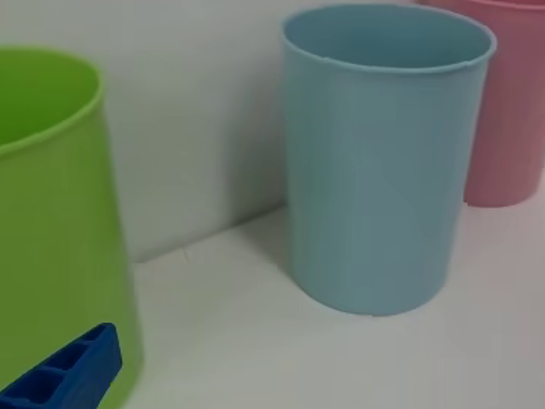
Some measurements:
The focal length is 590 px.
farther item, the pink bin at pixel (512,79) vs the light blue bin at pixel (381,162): the pink bin
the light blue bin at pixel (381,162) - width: 14 centimetres
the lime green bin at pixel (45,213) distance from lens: 30 centimetres
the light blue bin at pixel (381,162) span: 27 centimetres
